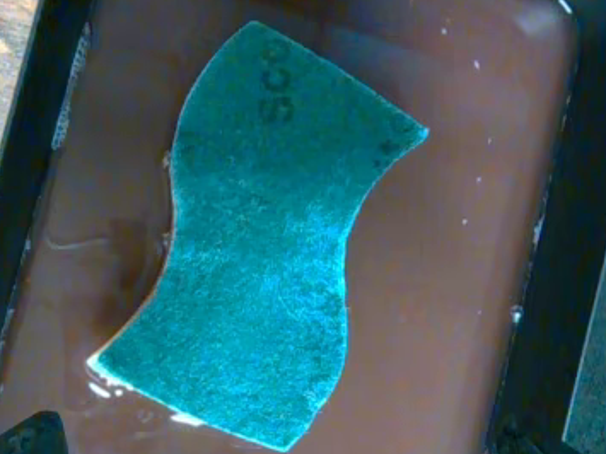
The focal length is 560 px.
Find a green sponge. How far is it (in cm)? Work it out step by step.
Position in the image: (294, 137)
Opposite edges: (196, 417), (327, 62)
Size in the image = sqrt((327 - 196)^2 + (417 - 62)^2) = 378 px
Physical size: about 11.4 cm
Depth = focal length * physical size / size in the image = 560 * 11.4 / 378 = 16.9 cm
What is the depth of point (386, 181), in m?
0.199
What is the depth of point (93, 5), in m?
0.173
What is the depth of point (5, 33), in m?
0.179
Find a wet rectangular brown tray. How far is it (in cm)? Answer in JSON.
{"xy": [524, 99], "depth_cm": 20.8}
